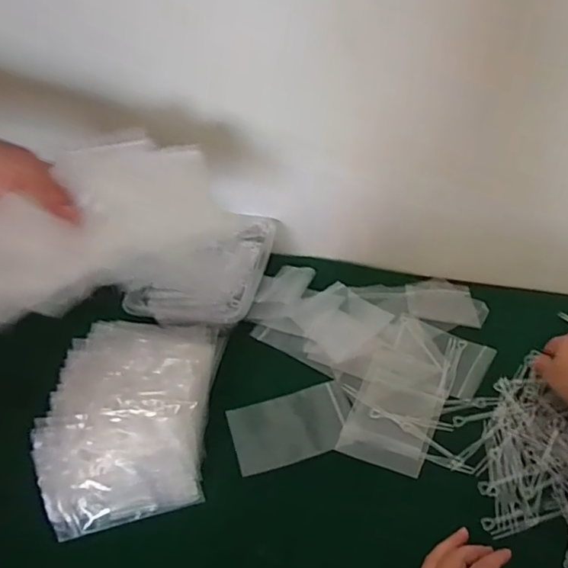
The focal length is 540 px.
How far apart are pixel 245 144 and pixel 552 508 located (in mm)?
505

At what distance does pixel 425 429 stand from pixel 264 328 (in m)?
0.22

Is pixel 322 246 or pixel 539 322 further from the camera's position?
pixel 322 246

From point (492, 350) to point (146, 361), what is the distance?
0.36m

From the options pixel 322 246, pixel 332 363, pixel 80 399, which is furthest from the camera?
pixel 322 246

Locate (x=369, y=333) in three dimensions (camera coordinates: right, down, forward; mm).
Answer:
(95, 56, 603)

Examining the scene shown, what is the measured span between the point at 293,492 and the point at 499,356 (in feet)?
0.89

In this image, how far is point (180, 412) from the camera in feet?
1.63

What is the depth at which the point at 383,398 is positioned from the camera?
545 mm

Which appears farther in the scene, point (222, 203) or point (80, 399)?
point (222, 203)

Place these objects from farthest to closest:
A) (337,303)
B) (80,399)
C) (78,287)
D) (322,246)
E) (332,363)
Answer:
(322,246), (337,303), (332,363), (80,399), (78,287)

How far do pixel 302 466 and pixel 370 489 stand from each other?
0.07m

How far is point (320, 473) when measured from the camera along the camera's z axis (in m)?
0.49

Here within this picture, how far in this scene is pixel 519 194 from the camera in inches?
26.12

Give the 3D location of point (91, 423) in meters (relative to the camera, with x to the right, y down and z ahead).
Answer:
(-0.162, 0.124, 0.496)

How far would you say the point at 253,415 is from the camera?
547 millimetres

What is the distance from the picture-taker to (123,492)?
0.49 meters

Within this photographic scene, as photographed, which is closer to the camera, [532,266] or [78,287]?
[78,287]

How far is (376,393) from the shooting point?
1.803 feet

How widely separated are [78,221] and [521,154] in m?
0.48

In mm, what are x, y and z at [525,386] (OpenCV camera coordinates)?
(256, 106, 534)

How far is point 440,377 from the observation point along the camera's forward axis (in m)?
0.56

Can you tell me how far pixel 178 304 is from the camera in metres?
0.63
